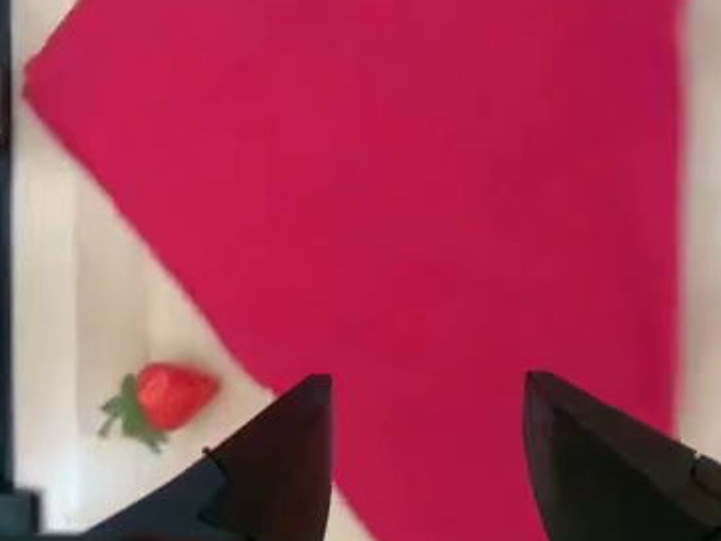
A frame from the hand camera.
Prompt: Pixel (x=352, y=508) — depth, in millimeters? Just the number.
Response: 277

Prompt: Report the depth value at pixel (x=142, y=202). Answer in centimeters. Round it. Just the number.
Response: 31

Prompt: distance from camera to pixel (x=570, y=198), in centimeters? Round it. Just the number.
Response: 24

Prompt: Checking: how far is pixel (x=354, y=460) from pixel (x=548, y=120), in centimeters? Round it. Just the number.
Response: 16

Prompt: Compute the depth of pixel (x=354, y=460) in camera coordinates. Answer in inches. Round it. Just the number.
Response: 11

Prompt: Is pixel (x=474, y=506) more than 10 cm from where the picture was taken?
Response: yes

